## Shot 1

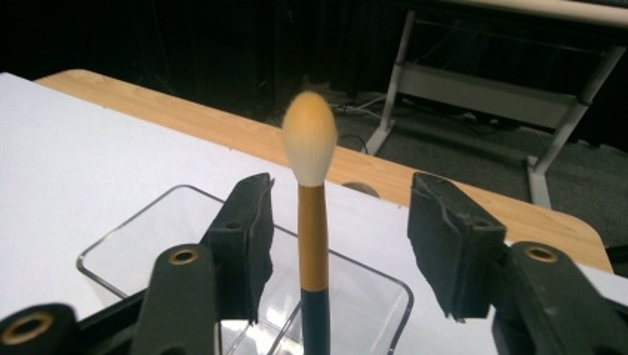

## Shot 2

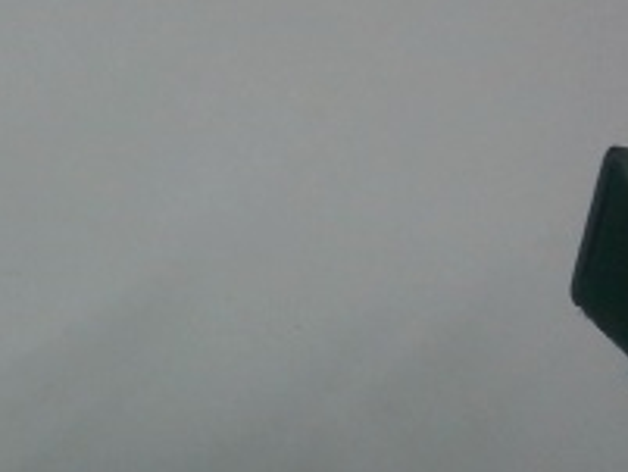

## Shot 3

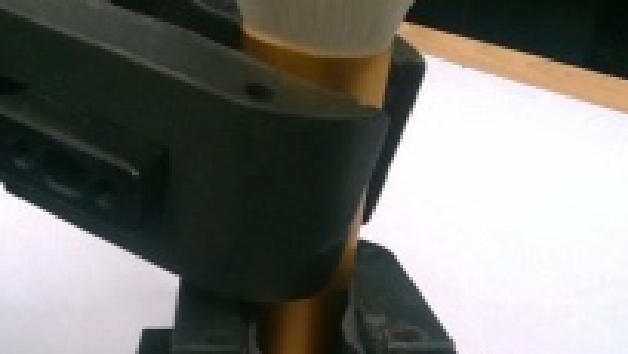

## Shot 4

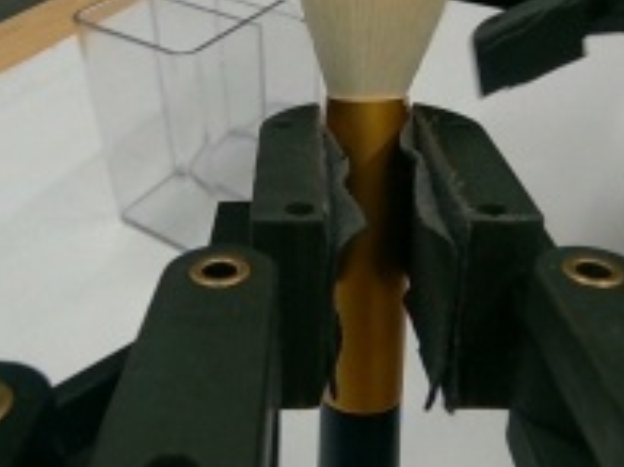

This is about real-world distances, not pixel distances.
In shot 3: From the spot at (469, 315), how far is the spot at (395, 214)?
~7.4 centimeters.
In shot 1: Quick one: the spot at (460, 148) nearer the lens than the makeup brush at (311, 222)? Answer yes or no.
No.
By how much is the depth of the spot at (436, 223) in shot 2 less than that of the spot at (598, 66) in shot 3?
134.1 centimeters.
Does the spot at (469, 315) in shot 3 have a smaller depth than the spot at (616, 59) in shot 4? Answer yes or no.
Yes.
